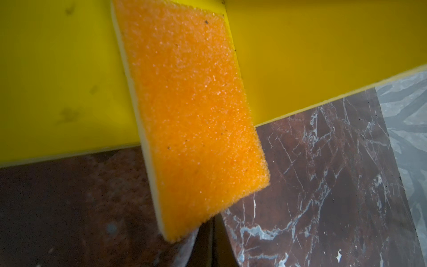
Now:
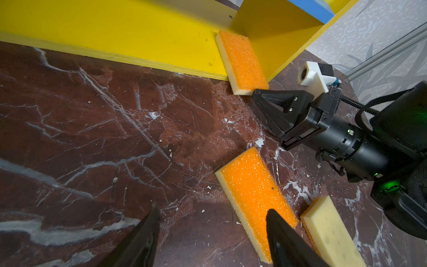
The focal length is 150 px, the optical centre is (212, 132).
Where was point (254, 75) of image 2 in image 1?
[229, 124]
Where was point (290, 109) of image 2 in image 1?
out of view
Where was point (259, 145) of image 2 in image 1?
out of view
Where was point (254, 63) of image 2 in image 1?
[230, 80]
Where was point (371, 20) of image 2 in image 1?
out of view
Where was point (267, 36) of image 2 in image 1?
out of view
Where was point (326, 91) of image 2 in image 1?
out of view
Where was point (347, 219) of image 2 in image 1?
out of view
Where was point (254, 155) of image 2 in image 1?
out of view
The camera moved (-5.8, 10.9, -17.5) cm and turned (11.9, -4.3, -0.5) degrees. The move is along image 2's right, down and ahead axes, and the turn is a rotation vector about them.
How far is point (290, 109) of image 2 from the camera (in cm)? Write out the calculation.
In image 1: out of view, so can't triangulate
Depth by eye ≈ 22.1 cm
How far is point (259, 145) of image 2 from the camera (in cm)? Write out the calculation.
In image 1: out of view, so can't triangulate
Depth by eye ≈ 25.4 cm
